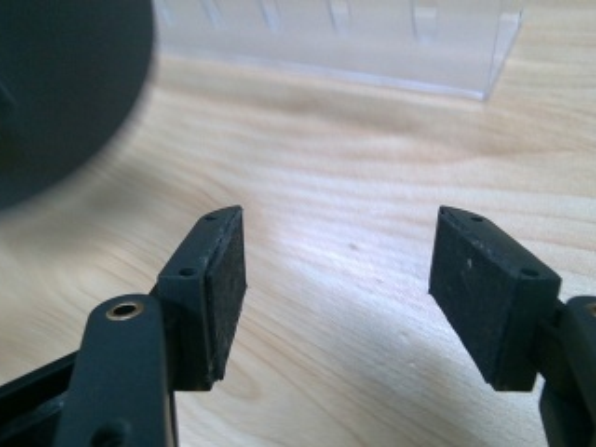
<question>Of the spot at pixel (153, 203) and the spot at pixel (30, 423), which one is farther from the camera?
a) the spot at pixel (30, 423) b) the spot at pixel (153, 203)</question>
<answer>b</answer>
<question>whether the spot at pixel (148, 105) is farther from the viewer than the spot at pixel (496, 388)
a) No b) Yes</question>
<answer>b</answer>
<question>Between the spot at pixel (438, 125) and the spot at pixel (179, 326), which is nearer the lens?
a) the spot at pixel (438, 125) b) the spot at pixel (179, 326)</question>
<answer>b</answer>
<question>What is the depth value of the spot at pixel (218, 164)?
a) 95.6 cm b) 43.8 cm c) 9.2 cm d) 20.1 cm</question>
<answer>d</answer>
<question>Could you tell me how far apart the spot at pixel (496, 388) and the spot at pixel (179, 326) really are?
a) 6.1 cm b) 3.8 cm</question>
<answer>a</answer>
